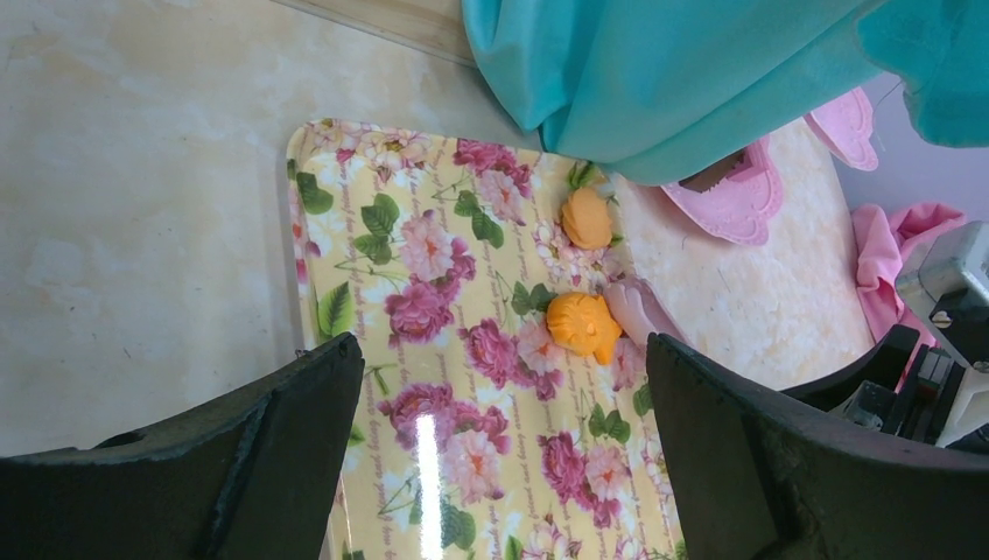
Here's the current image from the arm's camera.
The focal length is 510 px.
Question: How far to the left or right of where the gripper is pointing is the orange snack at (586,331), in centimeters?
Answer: 4.6 cm to the right

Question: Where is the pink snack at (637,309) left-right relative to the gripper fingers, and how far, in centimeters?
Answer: 8.0 cm to the right

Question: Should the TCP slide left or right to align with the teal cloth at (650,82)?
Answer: right

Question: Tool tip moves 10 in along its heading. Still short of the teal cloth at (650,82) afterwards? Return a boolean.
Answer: false

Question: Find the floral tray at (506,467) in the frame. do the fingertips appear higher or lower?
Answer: higher

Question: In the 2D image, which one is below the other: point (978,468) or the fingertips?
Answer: point (978,468)

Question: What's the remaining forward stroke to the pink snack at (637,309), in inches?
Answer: 3.9 in

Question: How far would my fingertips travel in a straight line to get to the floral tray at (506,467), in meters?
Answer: 0.120 m

